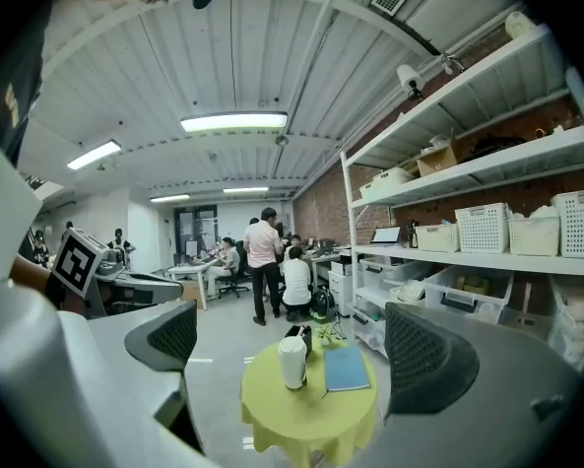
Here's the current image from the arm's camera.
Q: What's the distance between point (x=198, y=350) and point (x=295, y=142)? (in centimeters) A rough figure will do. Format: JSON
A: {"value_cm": 330}
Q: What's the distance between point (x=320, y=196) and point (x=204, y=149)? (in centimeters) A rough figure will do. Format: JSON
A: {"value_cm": 265}
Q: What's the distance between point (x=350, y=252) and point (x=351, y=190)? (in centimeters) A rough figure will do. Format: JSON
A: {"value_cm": 82}
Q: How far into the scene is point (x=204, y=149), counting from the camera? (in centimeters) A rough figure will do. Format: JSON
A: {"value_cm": 199}
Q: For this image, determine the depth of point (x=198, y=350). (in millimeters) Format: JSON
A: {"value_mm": 1253}
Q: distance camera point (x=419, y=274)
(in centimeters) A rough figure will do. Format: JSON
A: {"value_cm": 103}
